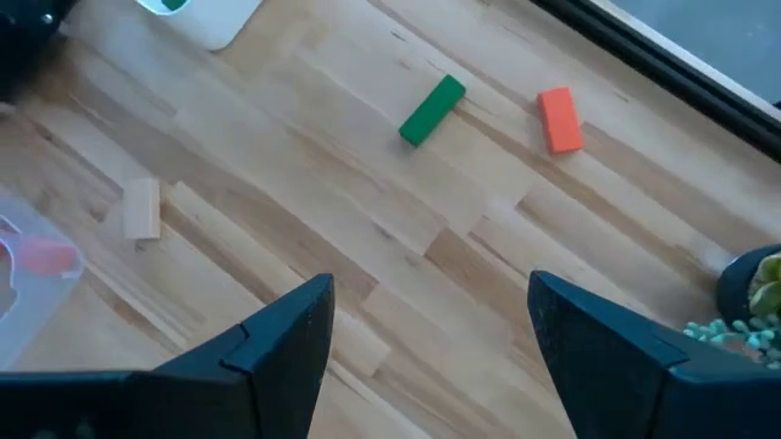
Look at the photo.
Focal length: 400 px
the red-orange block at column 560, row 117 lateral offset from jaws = Right: 14 cm
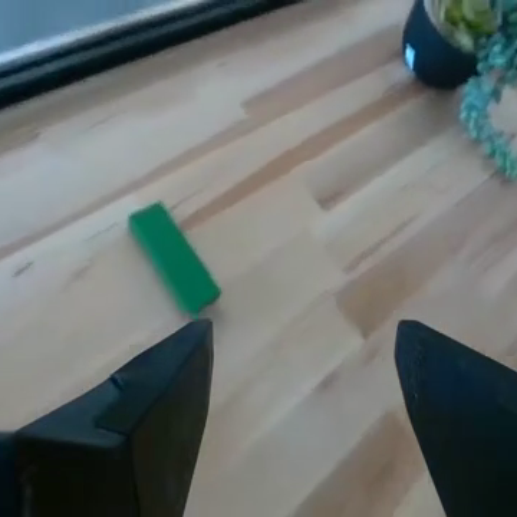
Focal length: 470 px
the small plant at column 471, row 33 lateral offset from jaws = Right: 16 cm
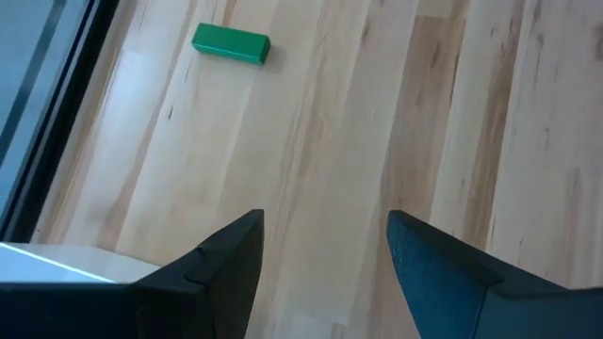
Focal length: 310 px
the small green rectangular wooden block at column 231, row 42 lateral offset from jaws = Left: 8 cm
